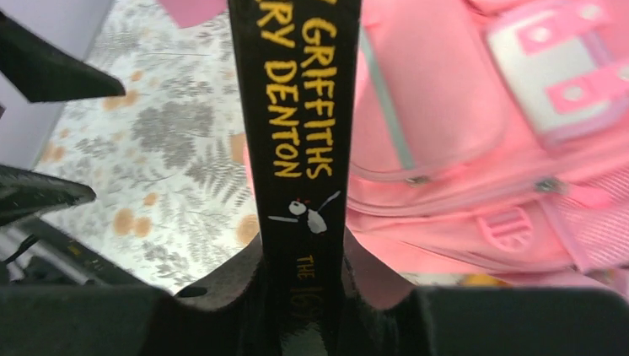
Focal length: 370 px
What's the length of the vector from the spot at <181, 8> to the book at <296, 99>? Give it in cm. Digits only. 56.2
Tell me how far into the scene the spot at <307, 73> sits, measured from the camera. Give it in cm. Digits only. 6.1
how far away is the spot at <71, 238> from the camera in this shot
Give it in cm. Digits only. 54.4
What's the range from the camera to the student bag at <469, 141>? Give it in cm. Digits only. 28.2
